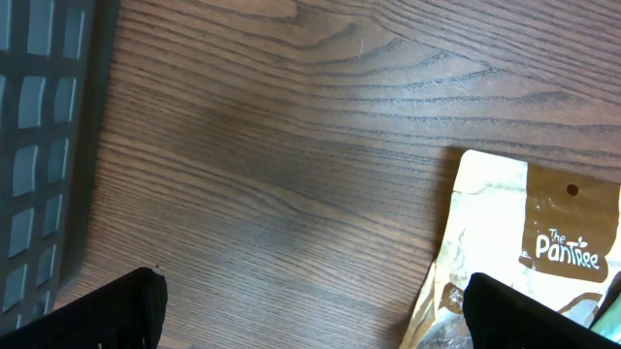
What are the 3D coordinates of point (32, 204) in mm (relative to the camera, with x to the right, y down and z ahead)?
(-155, 16, 173)

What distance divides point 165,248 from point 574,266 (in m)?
0.291

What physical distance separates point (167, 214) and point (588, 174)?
31.1 centimetres

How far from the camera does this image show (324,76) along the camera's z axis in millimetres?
215

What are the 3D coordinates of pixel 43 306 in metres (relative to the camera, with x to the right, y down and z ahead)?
(-0.186, 0.091, 0.215)

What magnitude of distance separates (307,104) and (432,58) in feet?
0.291

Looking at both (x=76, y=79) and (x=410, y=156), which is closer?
(x=76, y=79)

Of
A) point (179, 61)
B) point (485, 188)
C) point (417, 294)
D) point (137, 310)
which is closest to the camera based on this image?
point (137, 310)

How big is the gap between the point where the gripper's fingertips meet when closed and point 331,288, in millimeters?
168

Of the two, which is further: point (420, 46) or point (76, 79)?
point (420, 46)

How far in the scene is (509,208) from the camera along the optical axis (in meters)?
0.196

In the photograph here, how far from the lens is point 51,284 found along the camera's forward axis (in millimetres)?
217

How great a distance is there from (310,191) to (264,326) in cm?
12.6

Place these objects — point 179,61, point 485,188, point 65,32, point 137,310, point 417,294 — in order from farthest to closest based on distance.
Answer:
point 417,294 > point 179,61 > point 485,188 > point 65,32 > point 137,310

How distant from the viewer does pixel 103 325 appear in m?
0.072

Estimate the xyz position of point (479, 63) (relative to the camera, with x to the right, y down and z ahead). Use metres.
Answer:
(0.111, -0.074, 0.207)

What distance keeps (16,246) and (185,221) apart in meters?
0.099

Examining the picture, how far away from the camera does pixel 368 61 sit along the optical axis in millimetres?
211

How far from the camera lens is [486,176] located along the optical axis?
0.199 metres

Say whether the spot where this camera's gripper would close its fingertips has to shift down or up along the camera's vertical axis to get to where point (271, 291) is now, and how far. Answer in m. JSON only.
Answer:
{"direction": "down", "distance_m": 0.061}

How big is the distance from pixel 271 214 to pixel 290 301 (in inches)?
3.00

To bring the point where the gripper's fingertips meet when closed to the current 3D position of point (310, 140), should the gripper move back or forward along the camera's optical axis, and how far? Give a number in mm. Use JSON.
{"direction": "forward", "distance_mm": 131}

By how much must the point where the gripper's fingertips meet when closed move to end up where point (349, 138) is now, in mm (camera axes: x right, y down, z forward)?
(28, -60, 129)

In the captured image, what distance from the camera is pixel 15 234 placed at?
0.549ft

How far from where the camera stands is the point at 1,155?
0.145 m

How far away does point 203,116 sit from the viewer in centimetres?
22.7
